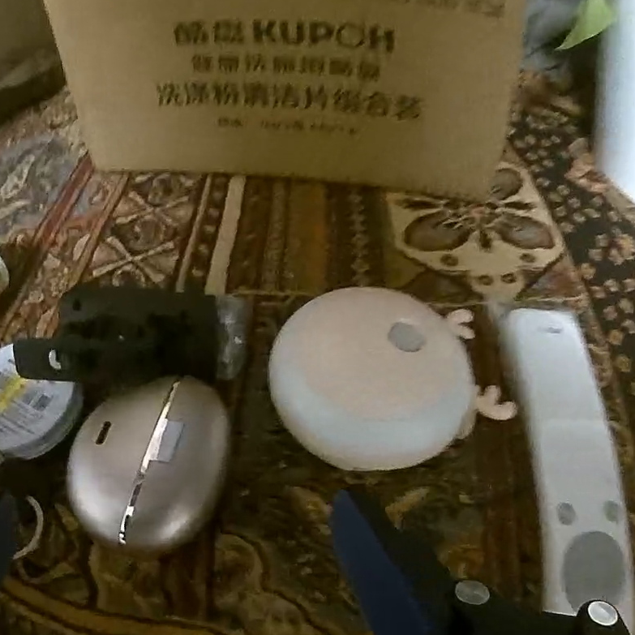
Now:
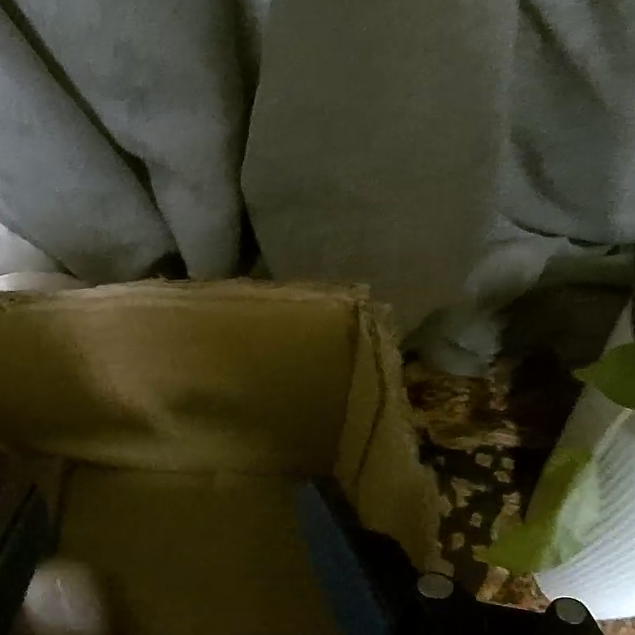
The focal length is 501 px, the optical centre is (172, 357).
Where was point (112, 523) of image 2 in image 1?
hidden
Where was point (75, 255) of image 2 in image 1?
out of view
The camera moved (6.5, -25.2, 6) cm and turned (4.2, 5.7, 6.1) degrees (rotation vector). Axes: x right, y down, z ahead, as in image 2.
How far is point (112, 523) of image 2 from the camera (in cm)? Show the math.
Match in image 1: hidden, so can't triangulate
Depth by eye ≈ 26.3 cm
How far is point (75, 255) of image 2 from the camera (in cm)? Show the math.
Match in image 1: out of view, so can't triangulate
Depth by eye ≈ 24.2 cm
